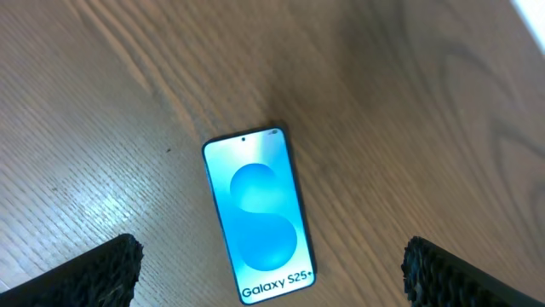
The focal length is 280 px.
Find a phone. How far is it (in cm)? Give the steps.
Position in the image: (250, 170)
Edges: (221, 224), (302, 204)
Span in pixels = sqrt((302 - 221)^2 + (224 - 204)^2) = 83 px
True span ≈ 7.6 cm
Distance = focal length * true span / span in pixels = 280 * 7.6 / 83 = 25.6 cm
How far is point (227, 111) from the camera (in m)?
0.249
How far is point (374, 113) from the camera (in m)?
0.275
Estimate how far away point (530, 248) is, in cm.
32.7
